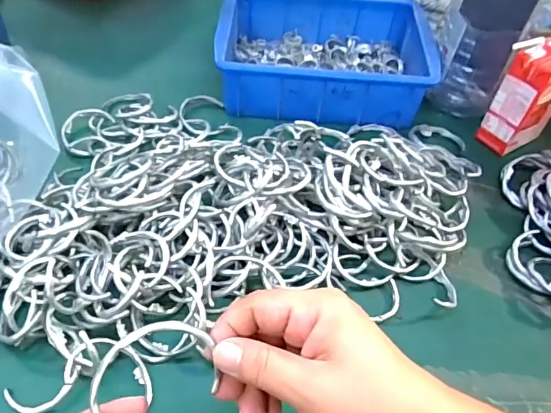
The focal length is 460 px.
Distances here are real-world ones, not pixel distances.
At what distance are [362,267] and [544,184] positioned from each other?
20.9 cm

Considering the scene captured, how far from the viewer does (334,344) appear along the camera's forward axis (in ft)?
0.711

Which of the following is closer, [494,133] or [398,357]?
[398,357]

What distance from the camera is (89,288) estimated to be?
363mm

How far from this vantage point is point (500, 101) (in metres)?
0.509

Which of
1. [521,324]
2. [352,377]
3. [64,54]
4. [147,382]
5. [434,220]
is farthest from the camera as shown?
[64,54]

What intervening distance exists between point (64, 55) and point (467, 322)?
0.580m

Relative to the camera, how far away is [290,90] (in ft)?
1.725

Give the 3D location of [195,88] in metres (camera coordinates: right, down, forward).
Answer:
(-0.104, -0.152, 0.607)

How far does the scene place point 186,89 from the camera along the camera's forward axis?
1.988 ft

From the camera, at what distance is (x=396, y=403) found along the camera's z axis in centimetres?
20.7

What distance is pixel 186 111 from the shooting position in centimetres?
54.9

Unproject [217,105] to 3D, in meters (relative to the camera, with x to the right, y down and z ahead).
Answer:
(-0.069, -0.121, 0.562)

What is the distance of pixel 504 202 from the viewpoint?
1.598ft

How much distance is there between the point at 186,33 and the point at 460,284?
498 mm

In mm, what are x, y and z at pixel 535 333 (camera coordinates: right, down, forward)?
(219, 108, 395)

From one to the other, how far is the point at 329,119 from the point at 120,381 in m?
0.360

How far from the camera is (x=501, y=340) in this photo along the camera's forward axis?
1.282 feet

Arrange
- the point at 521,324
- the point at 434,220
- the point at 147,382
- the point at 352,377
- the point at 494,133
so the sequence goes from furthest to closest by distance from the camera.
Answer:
1. the point at 494,133
2. the point at 434,220
3. the point at 521,324
4. the point at 147,382
5. the point at 352,377

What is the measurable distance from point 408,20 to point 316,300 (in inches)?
19.59

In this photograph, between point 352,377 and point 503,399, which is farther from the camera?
point 503,399

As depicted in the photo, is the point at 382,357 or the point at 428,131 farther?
the point at 428,131

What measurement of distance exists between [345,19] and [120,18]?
323 mm
